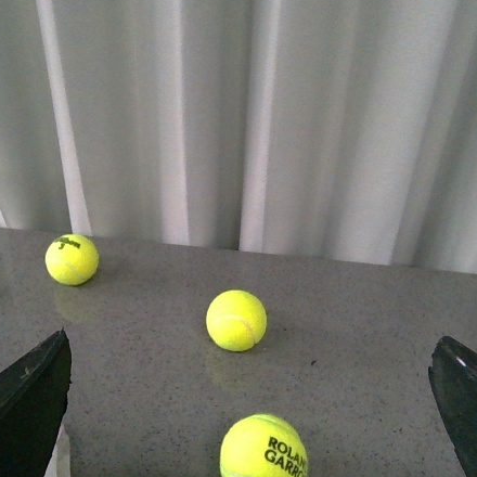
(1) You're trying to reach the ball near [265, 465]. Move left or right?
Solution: right
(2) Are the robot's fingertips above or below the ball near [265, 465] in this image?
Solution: above
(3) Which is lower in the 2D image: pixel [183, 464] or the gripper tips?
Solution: pixel [183, 464]
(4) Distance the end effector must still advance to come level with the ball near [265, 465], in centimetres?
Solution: 10.9 centimetres
